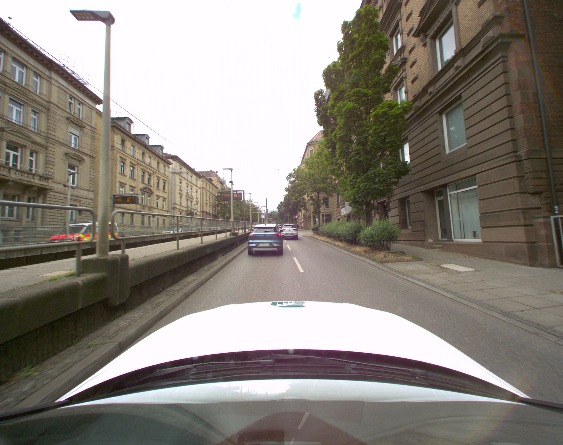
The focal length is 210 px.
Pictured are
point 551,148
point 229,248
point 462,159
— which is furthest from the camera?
point 229,248

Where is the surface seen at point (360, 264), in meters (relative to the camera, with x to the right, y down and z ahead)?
(2.85, 1.61, 8.00)

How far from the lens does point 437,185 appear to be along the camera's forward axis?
9.45 metres

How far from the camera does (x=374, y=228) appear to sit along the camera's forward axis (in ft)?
28.1

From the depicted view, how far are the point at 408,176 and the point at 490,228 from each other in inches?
208

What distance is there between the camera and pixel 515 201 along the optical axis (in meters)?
6.36

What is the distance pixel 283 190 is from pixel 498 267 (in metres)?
16.5

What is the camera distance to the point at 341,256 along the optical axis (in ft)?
32.4

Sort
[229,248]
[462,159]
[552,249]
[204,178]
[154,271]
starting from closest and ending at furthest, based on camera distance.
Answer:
[154,271]
[552,249]
[462,159]
[229,248]
[204,178]

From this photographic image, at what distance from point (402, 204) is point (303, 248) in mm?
6446

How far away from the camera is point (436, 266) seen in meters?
6.69

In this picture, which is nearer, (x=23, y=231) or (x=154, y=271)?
(x=154, y=271)

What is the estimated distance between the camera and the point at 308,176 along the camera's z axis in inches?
739

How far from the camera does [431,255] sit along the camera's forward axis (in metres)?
8.24

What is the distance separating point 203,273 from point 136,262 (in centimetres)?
254

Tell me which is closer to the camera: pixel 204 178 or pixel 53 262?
pixel 53 262

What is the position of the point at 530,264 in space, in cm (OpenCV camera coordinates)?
(706, 124, 607)

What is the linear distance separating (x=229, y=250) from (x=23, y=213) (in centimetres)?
2060

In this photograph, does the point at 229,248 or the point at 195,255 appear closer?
the point at 195,255

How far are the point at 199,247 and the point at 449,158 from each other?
1042cm

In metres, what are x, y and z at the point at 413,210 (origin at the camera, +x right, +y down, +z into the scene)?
(6.75, -0.57, 11.06)

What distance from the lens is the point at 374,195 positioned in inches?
359

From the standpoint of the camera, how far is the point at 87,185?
78.1 feet
